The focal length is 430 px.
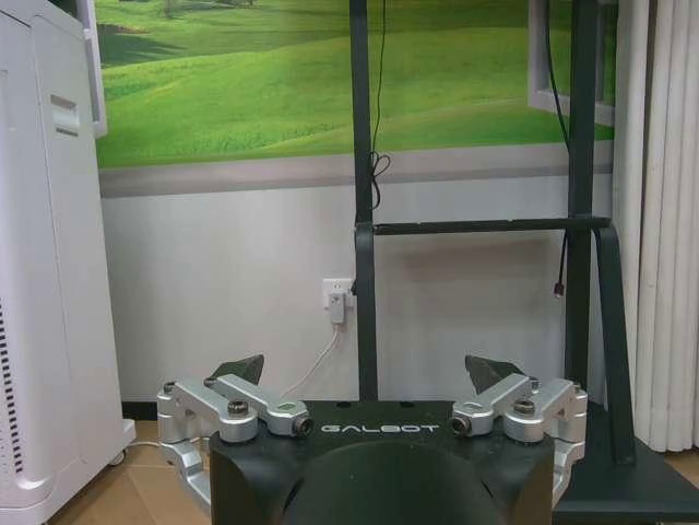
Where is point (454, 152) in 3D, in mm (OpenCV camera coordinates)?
(296, -301, 1135)

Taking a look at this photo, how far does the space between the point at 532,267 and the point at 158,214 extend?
3.495 feet

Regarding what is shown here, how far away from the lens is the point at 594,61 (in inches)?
37.77

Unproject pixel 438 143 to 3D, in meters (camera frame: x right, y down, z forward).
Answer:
(0.253, -0.325, 1.137)

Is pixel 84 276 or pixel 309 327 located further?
pixel 309 327

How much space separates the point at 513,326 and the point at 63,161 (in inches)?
45.54

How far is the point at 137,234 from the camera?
125.6cm

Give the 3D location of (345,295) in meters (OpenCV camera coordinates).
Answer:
(0.005, 0.085, 1.200)

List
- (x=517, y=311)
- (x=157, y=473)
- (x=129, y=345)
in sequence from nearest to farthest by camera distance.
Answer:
1. (x=157, y=473)
2. (x=517, y=311)
3. (x=129, y=345)

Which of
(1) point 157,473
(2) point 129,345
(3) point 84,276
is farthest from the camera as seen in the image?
(2) point 129,345

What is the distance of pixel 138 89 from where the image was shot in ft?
3.931

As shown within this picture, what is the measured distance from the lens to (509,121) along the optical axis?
1.111 meters

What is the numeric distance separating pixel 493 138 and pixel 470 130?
0.208 feet

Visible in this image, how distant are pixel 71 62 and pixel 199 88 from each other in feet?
1.103

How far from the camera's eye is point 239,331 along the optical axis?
1.264 m

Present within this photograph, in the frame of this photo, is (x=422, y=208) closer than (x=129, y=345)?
Yes

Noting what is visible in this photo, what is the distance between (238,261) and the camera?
1.236 meters

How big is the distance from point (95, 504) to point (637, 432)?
1.268 meters

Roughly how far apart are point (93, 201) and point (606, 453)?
4.145 feet

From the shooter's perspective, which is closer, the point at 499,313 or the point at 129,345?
the point at 499,313

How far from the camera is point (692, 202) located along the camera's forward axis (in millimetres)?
955

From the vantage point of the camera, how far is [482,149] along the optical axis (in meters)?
1.127

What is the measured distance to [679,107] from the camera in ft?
3.066
